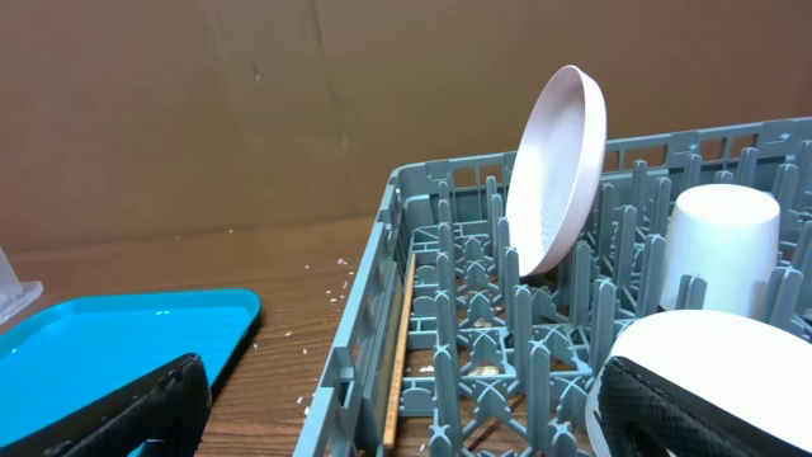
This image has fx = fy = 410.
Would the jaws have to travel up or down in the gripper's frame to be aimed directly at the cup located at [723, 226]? down
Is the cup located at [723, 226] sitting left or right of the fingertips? right
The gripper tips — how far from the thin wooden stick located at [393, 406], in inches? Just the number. 8.0
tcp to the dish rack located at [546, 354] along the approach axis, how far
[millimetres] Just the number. 98
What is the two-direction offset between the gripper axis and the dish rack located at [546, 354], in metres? right: 0.076, down: 0.080
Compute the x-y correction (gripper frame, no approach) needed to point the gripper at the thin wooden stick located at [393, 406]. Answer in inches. left: 0.3, down: 6.1
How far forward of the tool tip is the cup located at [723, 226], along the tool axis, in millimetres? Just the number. 169
